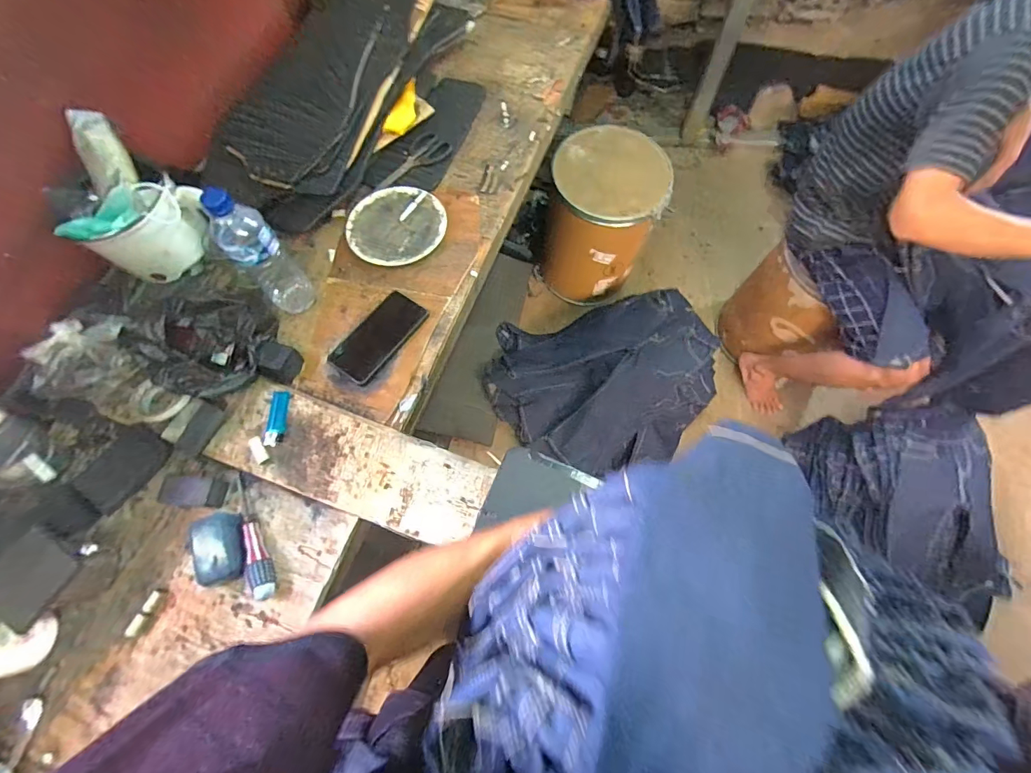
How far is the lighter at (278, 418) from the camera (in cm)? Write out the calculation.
Edge pixels: (283, 390), (271, 447)
Real size across the line of sight ~ 8.3 cm
Size in pixels = sqrt((283 - 271)**2 + (447 - 390)**2) = 58 px
Focal length ~ 430 px
Depth = focal length * real size / size in pixels = 430 * 8.3 / 58 = 61.5 cm
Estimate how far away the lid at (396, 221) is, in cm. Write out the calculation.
Edge pixels: (344, 226), (447, 226)
Real size across the line of sight ~ 18.3 cm
Size in pixels = 447 - 344 = 103 px
Depth = focal length * real size / size in pixels = 430 * 18.3 / 103 = 76.4 cm
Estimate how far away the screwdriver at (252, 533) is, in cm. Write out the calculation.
Edge pixels: (240, 473), (262, 601)
Real size across the line of sight ~ 17.2 cm
Size in pixels = sqrt((262 - 240)**2 + (601 - 473)**2) = 130 px
Depth = focal length * real size / size in pixels = 430 * 17.2 / 130 = 56.9 cm
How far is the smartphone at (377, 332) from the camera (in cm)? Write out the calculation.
Edge pixels: (412, 300), (343, 376)
Real size across the line of sight ~ 16.4 cm
Size in pixels = sqrt((412 - 343)**2 + (376 - 300)**2) = 103 px
Depth = focal length * real size / size in pixels = 430 * 16.4 / 103 = 68.5 cm
